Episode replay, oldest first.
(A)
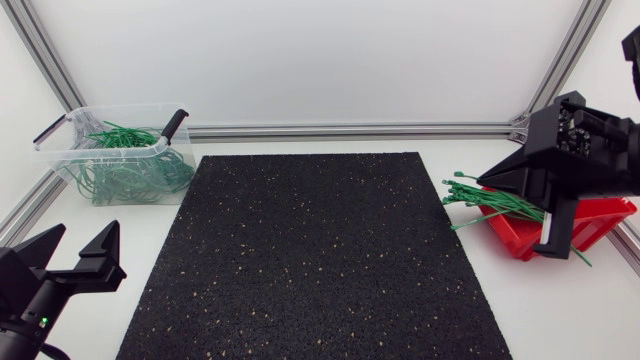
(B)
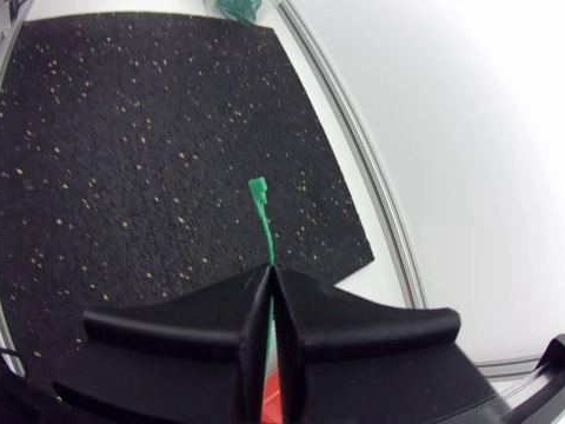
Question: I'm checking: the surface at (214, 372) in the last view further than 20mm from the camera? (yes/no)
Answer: yes

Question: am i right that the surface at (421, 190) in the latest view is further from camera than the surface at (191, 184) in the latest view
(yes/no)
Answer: yes

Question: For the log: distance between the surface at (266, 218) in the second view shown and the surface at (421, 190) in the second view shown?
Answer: 354mm

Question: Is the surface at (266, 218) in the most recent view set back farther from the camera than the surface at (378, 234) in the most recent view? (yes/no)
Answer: no

